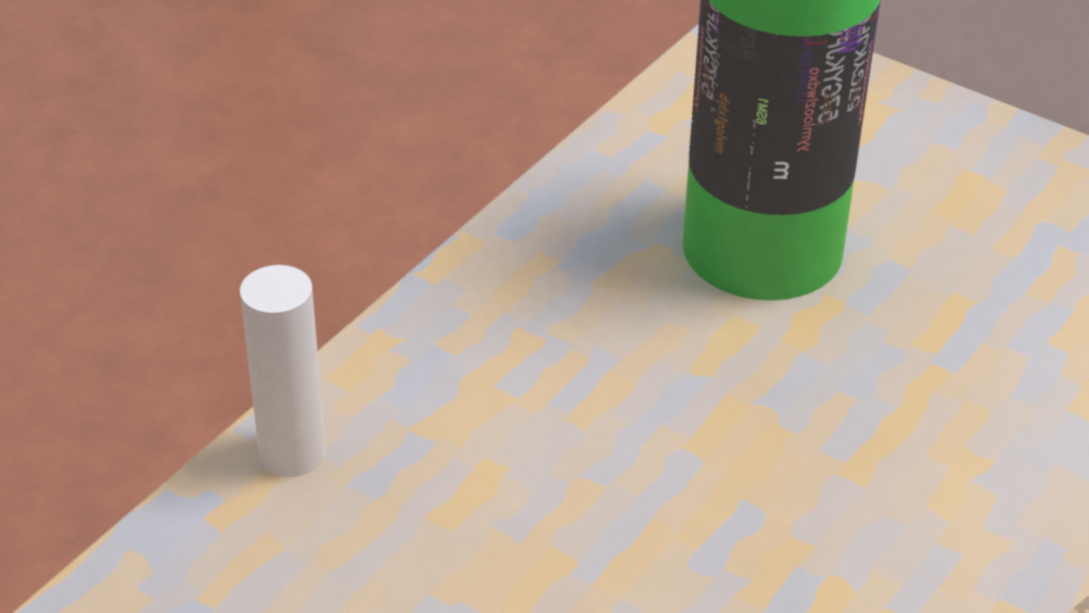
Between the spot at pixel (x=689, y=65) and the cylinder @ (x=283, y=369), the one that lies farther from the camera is the spot at pixel (x=689, y=65).
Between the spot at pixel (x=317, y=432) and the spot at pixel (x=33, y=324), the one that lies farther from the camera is the spot at pixel (x=33, y=324).
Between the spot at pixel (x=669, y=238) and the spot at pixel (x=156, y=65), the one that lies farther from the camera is the spot at pixel (x=156, y=65).
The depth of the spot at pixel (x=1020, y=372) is 715 millimeters.
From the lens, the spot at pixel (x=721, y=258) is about 736 millimeters away.
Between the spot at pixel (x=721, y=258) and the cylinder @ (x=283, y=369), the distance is 177 millimeters.
